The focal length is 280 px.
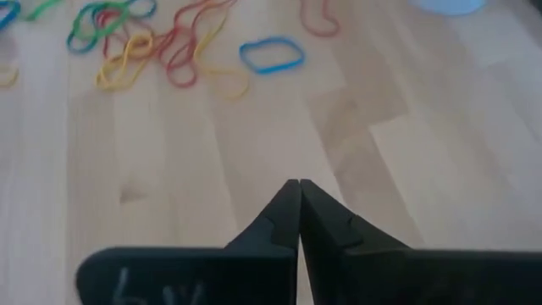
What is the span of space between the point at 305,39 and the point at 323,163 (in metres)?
0.148

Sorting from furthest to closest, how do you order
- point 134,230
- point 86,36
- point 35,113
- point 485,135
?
point 86,36 → point 35,113 → point 485,135 → point 134,230

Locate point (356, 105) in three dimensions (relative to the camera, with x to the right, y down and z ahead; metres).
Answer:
(0.085, -0.045, 0.270)

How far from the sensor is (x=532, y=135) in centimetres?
25.1

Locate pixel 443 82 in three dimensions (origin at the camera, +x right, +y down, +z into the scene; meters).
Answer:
(0.176, -0.069, 0.277)

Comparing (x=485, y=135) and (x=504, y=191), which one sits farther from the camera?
(x=485, y=135)

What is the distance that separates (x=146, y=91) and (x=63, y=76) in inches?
3.86

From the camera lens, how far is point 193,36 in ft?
1.019

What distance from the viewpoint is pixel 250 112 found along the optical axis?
0.887 ft

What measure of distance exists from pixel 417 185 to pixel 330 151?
0.079 m

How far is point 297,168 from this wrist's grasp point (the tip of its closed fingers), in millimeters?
138

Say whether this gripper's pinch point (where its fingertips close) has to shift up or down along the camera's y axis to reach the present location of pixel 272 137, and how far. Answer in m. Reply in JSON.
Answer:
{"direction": "up", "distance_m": 0.031}

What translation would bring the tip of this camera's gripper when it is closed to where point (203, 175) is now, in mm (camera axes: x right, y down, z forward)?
(-70, 4, 137)

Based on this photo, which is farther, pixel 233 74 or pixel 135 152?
pixel 233 74

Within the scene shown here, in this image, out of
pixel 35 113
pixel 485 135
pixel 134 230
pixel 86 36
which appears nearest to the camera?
pixel 134 230

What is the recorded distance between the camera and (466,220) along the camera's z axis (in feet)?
0.736

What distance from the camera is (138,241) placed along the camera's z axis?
0.741 ft

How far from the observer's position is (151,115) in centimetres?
27.3

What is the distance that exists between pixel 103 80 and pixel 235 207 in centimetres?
20.0

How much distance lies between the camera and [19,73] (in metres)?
0.299

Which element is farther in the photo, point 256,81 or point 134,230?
point 256,81

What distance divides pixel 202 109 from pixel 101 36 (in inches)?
6.44

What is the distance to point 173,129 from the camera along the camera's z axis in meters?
0.266

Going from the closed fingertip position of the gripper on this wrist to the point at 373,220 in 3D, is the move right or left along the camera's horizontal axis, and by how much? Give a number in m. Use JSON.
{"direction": "right", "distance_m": 0.075}

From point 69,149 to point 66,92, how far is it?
69mm

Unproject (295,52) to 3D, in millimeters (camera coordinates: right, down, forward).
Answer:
(29, -107, 298)

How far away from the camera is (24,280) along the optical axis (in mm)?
217
